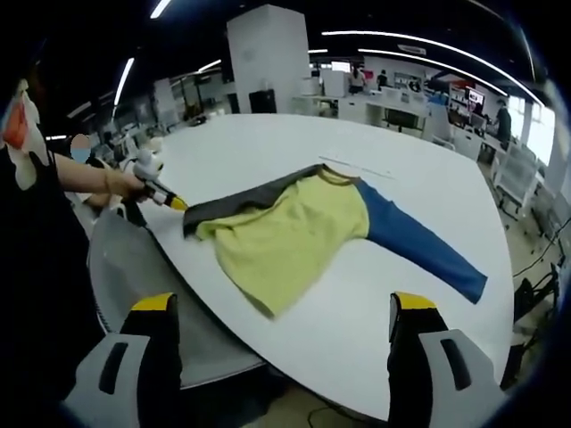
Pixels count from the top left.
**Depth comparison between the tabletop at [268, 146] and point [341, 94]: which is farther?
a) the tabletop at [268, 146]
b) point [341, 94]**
b

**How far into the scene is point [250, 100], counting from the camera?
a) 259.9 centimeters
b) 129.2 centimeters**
a

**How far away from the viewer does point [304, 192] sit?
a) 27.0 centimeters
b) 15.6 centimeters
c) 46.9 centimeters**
c

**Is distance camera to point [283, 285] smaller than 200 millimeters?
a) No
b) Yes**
a

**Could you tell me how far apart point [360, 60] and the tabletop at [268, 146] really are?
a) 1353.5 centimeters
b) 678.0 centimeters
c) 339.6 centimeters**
b

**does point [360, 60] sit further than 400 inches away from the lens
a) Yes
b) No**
b

